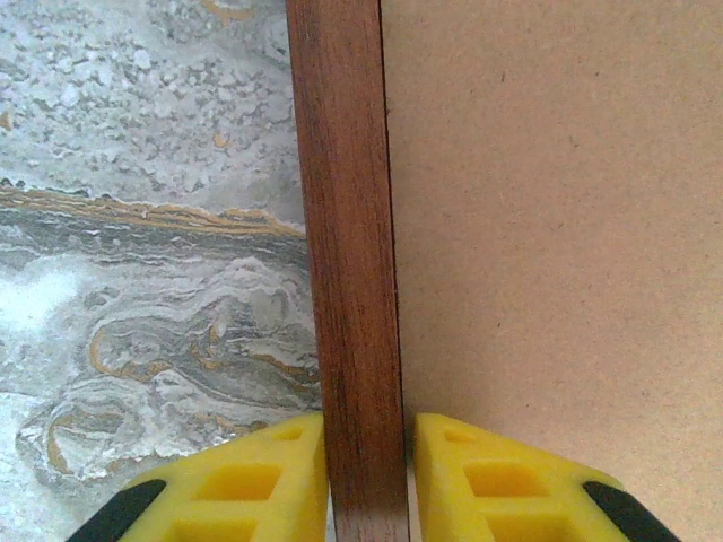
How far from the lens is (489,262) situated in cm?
9.2

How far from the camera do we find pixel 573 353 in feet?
0.317

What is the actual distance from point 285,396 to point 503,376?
1.92 inches

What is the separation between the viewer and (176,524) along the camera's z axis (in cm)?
5.4

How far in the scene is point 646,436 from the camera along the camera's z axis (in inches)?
3.97

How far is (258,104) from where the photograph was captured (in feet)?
0.288

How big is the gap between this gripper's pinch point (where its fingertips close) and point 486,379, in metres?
0.028

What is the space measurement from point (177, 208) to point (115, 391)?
0.044 m

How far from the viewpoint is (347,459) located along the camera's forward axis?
3.33 inches

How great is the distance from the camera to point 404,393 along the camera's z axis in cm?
9.7

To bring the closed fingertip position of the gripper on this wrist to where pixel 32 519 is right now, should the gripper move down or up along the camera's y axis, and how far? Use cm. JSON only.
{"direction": "down", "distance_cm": 2.3}

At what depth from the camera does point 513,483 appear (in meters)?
0.070

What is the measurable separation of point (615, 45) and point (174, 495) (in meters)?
0.108

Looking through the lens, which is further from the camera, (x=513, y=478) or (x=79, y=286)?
(x=79, y=286)

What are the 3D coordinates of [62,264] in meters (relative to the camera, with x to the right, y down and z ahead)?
(-0.064, -0.001, 0.092)

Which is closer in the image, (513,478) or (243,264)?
(513,478)

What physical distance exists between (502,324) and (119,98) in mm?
91

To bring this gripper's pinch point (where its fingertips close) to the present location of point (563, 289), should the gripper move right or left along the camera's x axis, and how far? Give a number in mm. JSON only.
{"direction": "right", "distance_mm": 40}

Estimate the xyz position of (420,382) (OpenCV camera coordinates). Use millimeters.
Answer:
(12, 24, 97)

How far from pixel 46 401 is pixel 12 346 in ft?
0.046

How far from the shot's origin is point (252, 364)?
9.8cm

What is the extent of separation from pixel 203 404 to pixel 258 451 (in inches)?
1.29

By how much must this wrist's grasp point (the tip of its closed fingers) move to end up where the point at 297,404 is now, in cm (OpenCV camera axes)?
(-1.7, -0.5, 0.7)

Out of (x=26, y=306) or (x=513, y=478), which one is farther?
(x=26, y=306)

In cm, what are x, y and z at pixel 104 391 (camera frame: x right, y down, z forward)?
(-5.9, 2.7, 9.8)
